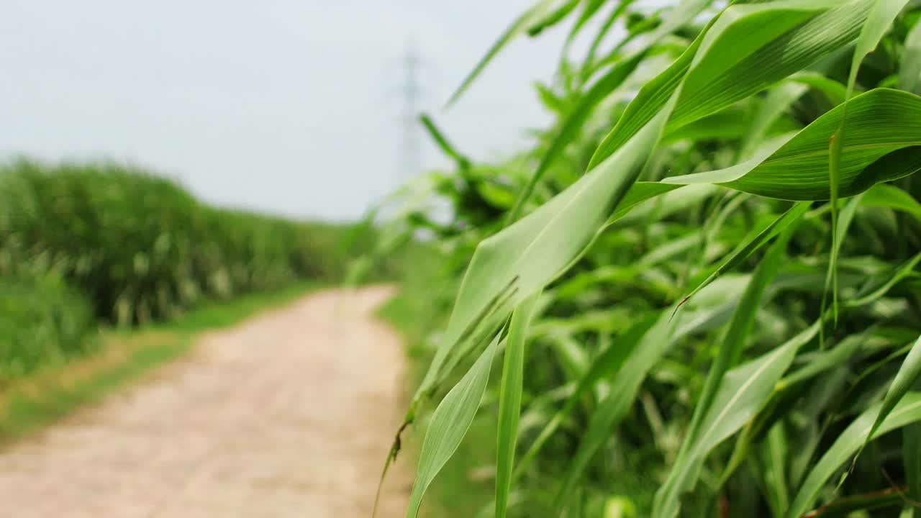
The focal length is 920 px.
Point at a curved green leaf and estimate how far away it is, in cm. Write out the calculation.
Position in the image: (450, 426)
Endpoints: (406, 516), (496, 335)
Apparent span = sqrt((496 - 406)^2 + (516 - 335)^2) = 202 px
Actual span ≈ 20.0 cm
Depth = focal length * actual span / apparent span = 920 * 20.0 / 202 = 91.1 cm
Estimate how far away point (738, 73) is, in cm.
97.6
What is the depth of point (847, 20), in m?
1.014
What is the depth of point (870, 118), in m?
1.031
